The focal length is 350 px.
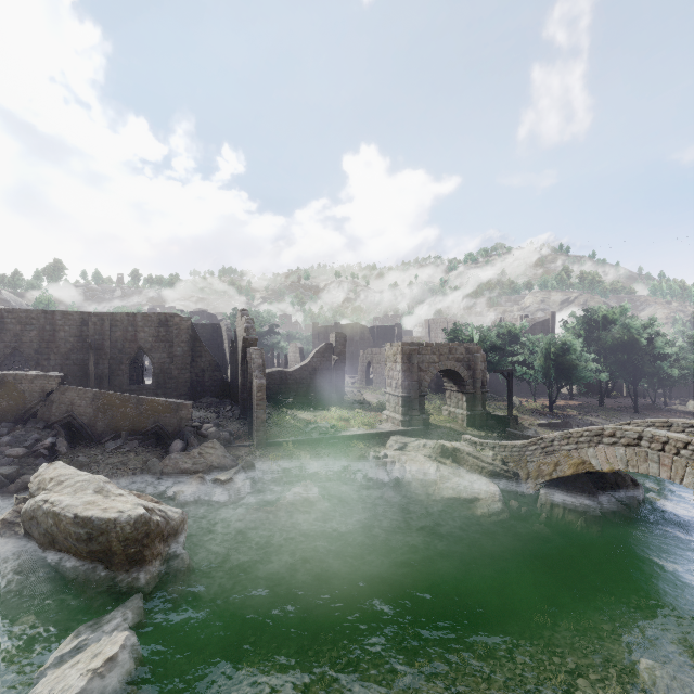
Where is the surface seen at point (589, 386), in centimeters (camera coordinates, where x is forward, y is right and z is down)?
(6075, 4243, 693)

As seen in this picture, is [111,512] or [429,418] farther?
[429,418]

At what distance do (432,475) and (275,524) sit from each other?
8.73m

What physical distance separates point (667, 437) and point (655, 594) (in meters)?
5.15

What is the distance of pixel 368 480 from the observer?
18.4 meters

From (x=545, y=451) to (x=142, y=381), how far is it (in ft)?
119

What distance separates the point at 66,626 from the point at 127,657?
366 cm

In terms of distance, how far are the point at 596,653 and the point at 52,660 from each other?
1285cm

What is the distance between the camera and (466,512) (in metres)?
16.1

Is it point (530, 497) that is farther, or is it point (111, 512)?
point (530, 497)

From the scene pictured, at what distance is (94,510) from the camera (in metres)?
9.28

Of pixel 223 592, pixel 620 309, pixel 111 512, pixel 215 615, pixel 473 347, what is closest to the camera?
pixel 111 512

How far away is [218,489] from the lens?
602 inches

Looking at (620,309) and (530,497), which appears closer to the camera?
(530,497)

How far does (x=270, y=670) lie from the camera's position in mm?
8492

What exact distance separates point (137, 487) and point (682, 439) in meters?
21.2

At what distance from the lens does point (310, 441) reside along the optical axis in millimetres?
21312

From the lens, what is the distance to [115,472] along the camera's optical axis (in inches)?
621

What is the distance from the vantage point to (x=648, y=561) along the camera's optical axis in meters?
13.2

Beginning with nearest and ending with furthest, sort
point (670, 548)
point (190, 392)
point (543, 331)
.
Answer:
1. point (670, 548)
2. point (190, 392)
3. point (543, 331)

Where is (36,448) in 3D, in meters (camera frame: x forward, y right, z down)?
(15.59, -13.96, 4.56)

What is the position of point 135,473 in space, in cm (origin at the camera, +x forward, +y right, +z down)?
(1605, -980, 584)

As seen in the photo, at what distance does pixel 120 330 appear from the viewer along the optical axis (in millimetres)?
26672
